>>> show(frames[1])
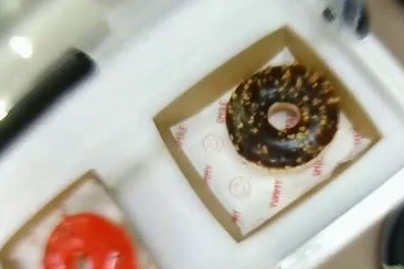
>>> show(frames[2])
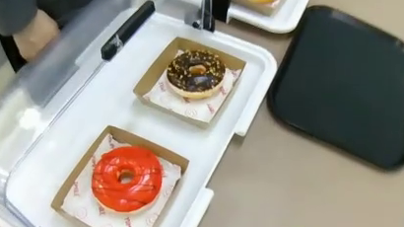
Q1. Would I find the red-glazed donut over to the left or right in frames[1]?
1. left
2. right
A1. 1

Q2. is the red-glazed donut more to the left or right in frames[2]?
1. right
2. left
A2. 2

